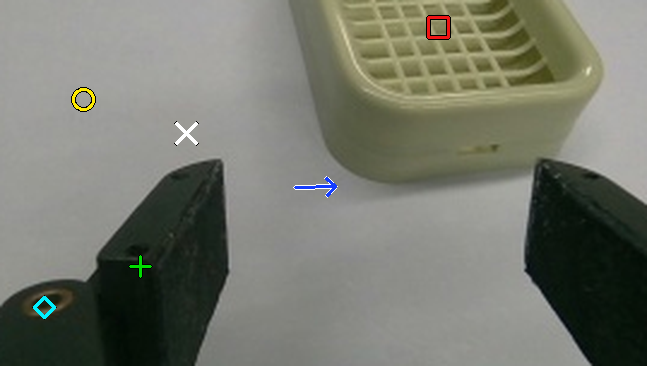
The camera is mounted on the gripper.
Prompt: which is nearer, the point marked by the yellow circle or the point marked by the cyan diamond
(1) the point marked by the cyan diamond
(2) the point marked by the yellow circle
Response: 1

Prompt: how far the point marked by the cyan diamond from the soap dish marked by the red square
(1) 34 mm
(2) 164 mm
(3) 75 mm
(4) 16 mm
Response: 2

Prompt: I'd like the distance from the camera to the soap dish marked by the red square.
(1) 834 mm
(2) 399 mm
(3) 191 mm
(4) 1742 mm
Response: 3

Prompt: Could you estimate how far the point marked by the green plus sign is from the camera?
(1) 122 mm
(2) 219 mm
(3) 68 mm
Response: 3

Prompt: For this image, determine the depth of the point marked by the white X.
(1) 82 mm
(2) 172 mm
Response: 2

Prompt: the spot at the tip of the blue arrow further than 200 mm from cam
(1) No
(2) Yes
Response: 1

